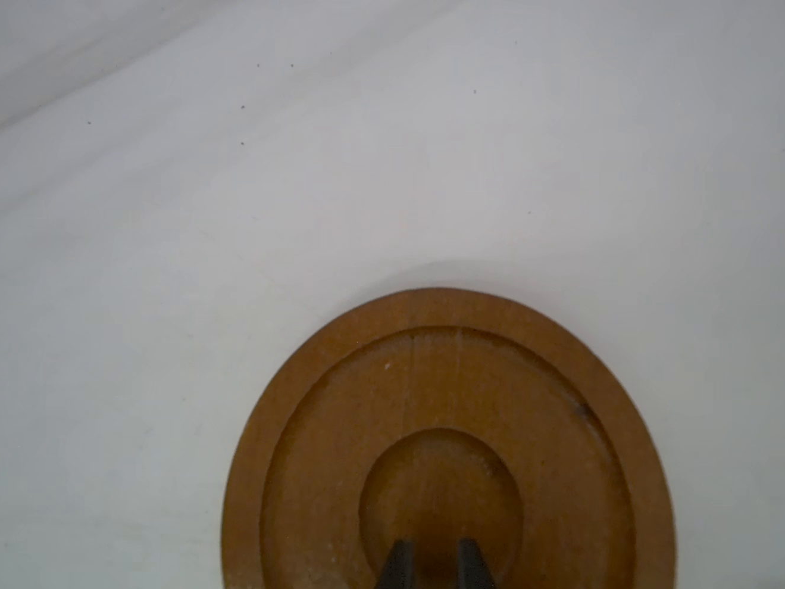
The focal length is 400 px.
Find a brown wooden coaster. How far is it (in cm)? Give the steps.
Position in the image: (440, 423)
Opposite edges: (224, 501), (669, 501)
Size in the image = 669 - 224 = 445 px
Physical size ~ 10.7 cm
Distance from the camera = focal length * physical size / size in the image = 400 * 10.7 / 445 = 9.6 cm
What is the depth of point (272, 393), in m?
0.10
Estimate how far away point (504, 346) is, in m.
0.10
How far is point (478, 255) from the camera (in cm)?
11.7
